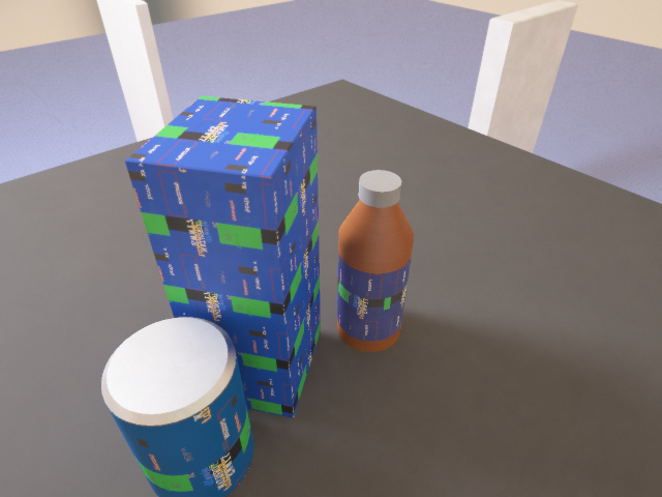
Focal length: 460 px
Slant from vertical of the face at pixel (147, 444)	0°
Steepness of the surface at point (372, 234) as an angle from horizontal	62°
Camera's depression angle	39°
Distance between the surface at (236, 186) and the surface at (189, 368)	4.2 in
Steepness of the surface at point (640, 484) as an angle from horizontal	0°
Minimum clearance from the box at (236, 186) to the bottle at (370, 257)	0.6 in
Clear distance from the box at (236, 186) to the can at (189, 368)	0.2 in
